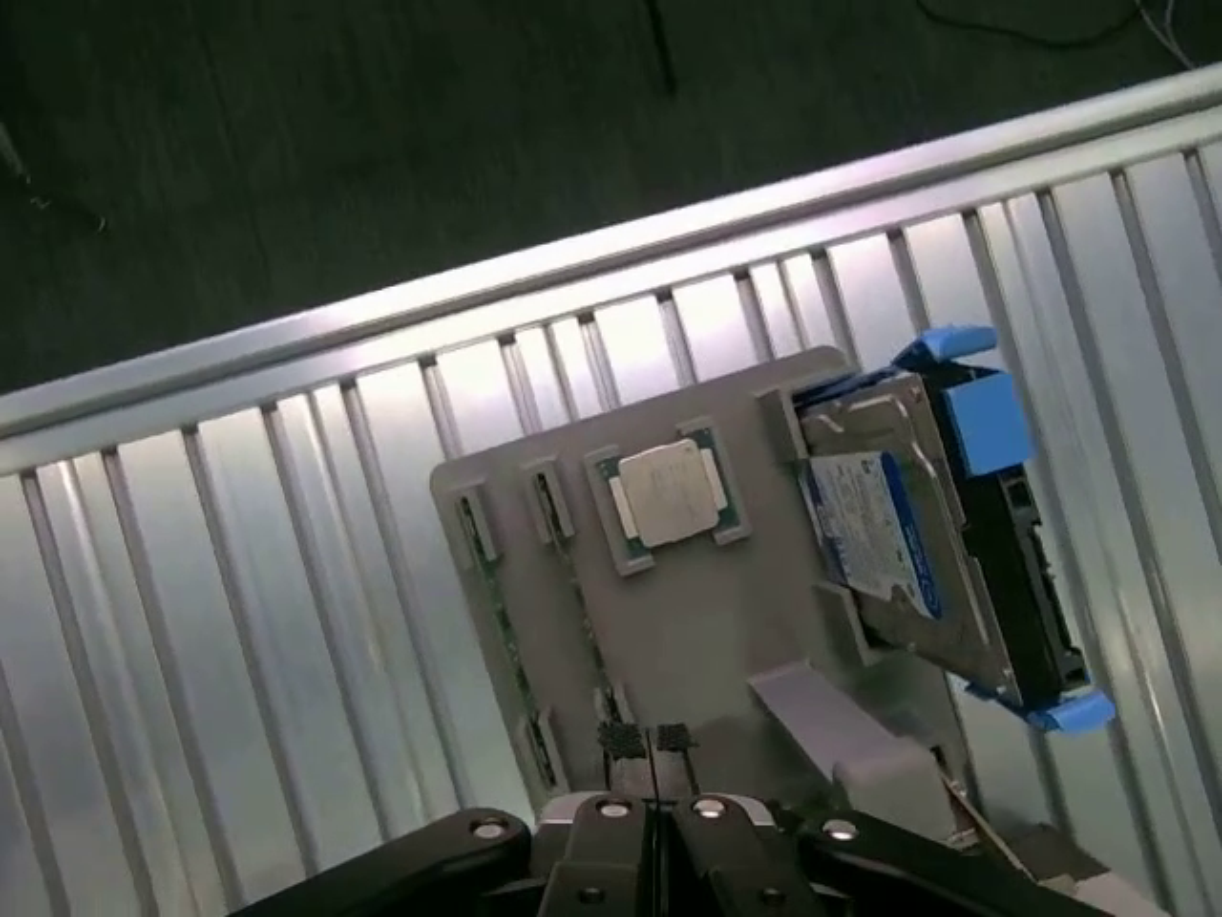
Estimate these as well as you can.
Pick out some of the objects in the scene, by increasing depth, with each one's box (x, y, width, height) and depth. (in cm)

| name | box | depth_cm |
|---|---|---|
| hard drive | [794, 342, 294, 372] | 23.5 |
| gray plastic tray | [432, 348, 534, 454] | 35.7 |

